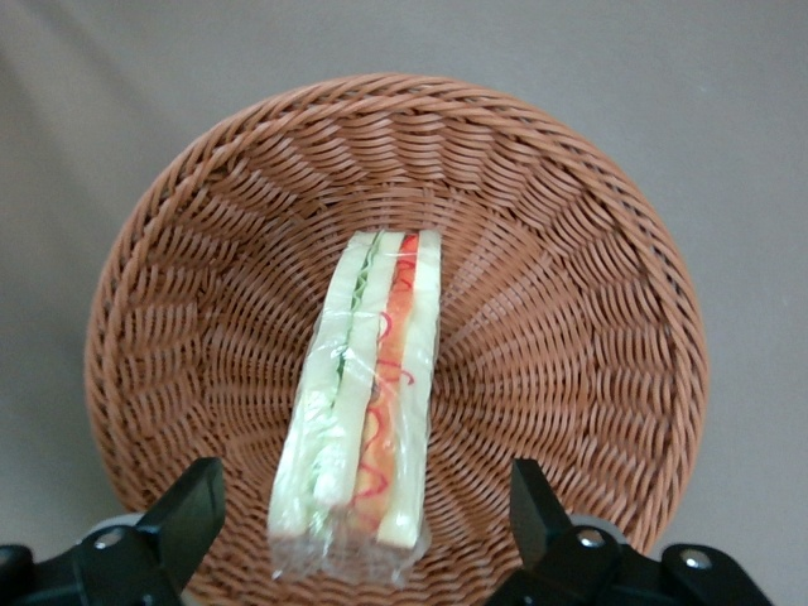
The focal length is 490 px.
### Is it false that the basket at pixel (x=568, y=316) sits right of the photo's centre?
no

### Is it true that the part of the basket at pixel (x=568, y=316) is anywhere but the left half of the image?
yes

